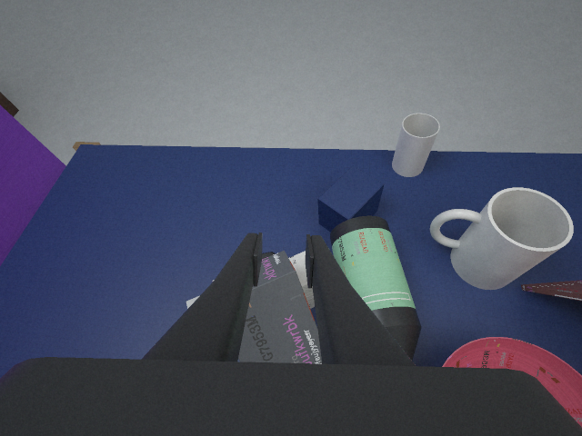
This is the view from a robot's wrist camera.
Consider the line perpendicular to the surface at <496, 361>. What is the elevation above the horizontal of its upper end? 40°.
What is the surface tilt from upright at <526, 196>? 0°.
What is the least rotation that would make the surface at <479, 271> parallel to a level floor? 90°.
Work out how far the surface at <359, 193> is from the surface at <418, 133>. 142 mm.
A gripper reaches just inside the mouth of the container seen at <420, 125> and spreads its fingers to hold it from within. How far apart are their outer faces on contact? 42 mm.
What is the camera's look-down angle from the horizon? 58°.
